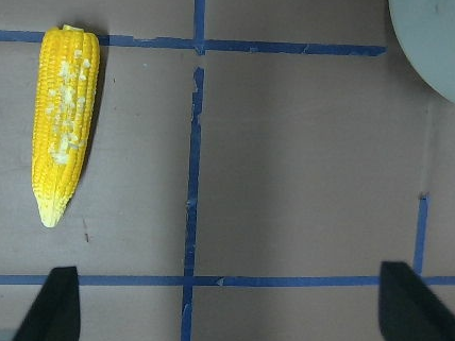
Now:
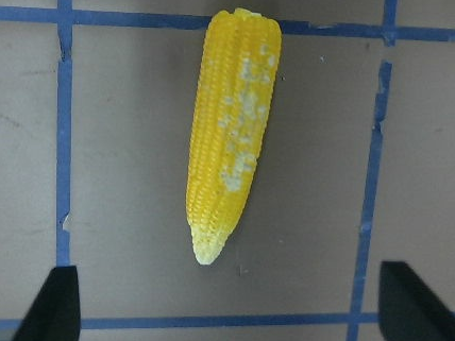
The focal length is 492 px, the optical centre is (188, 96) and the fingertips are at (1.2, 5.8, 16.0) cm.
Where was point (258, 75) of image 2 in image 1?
[74, 74]
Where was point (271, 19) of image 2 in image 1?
[88, 32]
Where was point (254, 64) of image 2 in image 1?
[70, 65]
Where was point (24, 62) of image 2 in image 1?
out of view
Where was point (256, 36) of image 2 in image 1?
[71, 44]
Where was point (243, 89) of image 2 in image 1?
[62, 84]
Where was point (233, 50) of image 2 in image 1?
[54, 55]
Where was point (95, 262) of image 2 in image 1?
out of view
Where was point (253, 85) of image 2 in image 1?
[70, 81]
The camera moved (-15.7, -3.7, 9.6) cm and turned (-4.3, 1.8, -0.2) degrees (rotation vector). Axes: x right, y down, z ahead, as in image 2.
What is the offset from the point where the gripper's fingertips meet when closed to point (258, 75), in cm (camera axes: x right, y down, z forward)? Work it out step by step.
Same point in image 1: (74, 74)
Lens distortion: small
Corrected for the turn = (74, 74) rotated by (4.3, -1.8, 0.2) degrees = (57, 36)
Shift in x = 57 - 258 = -201 px
Pixels from centre = 57 - 188 = -131 px
Depth = (focal length × move right - pixels from centre × move ahead) / shift = (492 × (-15.7) - (-131) × 9.6) / (-201) = (-7724.4 - (-1257.6)) / (-201) = -6466.8 / (-201) = 32.2 cm
Right of the camera = (x - centre x) × depth / focal length = (258 - 188) × 32.2 / 492 = 4.6 cm
Down from the camera = (y - centre y) × depth / focal length = (75 - 96) × 32.2 / 492 = -1.4 cm
From the fingertips = (right, down, depth) - fingertips = (4.6, -1.4, 32.2) - (1.2, 5.8, 16.0) = (3.4, -7.2, 16.2) cm
If I closed now, would that point be between the fingertips? no
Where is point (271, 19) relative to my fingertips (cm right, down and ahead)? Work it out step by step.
Same point in image 1: (88, 32)
Lens distortion: small
Corrected for the turn = (88, 32) rotated by (4.3, -1.8, 0.2) degrees = (71, -7)
Shift in x = 71 - 271 = -200 px
Pixels from centre = 71 - 188 = -117 px
Depth = (focal length × move right - pixels from centre × move ahead) / shift = (492 × (-15.7) - (-117) × 9.6) / (-200) = (-7724.4 - (-1123.2)) / (-200) = -6601.2 / (-200) = 33.0 cm
Right of the camera = (x - centre x) × depth / focal length = (271 - 188) × 33.0 / 492 = 5.6 cm
Down from the camera = (y - centre y) × depth / focal length = (19 - 96) × 33.0 / 492 = -5.2 cm
From the fingertips = (right, down, depth) - fingertips = (5.6, -5.2, 33.0) - (1.2, 5.8, 16.0) = (4.4, -11.0, 17.0) cm
If I closed now, would that point be between the fingertips? no
